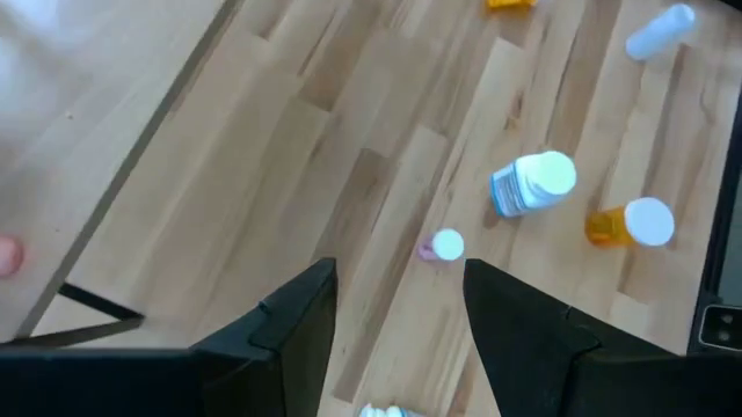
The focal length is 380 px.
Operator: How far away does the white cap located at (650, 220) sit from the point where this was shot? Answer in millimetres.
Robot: 344 mm.
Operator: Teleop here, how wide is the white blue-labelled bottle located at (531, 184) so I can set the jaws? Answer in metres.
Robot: 0.049 m.
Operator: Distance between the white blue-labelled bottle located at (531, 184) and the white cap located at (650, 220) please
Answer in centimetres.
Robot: 12.5 cm.
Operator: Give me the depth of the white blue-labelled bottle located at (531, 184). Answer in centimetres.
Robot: 32.5 cm.
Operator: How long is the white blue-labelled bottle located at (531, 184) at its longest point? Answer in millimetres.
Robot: 84 mm.
